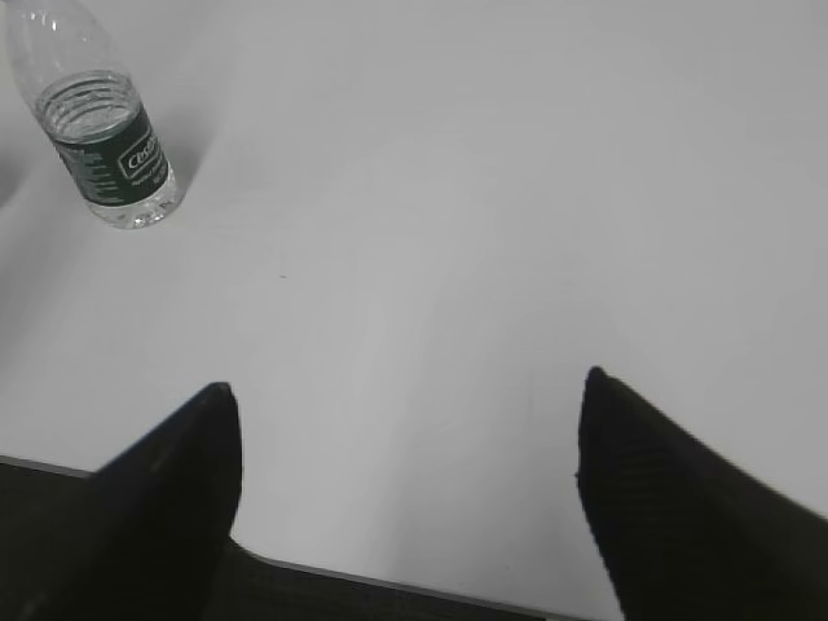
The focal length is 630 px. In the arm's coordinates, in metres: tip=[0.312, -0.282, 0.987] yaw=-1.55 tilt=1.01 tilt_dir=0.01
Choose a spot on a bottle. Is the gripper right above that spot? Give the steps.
Bottle: at (75, 87)
Where the gripper would land: (398, 591)
Error right in the image ≈ -0.176 m
Error up in the image ≈ 0.242 m
Image right, in the arm's axes = (cos(yaw), sin(yaw)) = (cos(-1.55), sin(-1.55)) = (0.021, -1.000)
Image up, in the arm's axes = (-sin(yaw), cos(yaw)) = (1.000, 0.021)
Move = error right * image right + error up * image up = -0.176 * (0.021, -1.000) + 0.242 * (1.000, 0.021) = (0.238, 0.181) m
Target = tip + move = (0.312, -0.282) + (0.238, 0.181) = (0.550, -0.101) m
Distance to move = sqrt(0.238^2 + 0.181^2) = 0.299 m
Lined up (within 0.02 m)? 0.299 >= 0.02, so no
